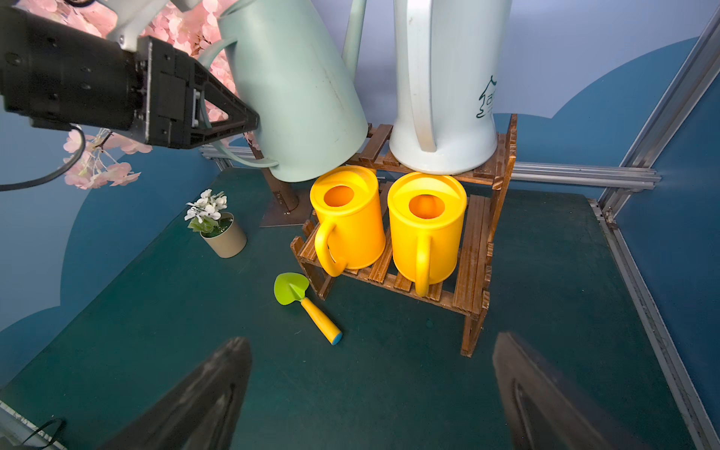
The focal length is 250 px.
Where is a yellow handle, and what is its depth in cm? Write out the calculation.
Location: (303, 303)
Opposite edges: (303, 299), (338, 340)
Apparent size = √((338 - 303)² + (340 - 299)²) = 54 px
True size ≈ 10.5 cm
Depth = focal length × true size / apparent size = 250 × 10.5 / 54 = 48.6 cm
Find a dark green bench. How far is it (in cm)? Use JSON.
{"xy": [195, 331], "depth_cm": 53.1}
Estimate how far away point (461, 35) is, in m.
0.231
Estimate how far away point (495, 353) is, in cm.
9.8
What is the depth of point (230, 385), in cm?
8.2
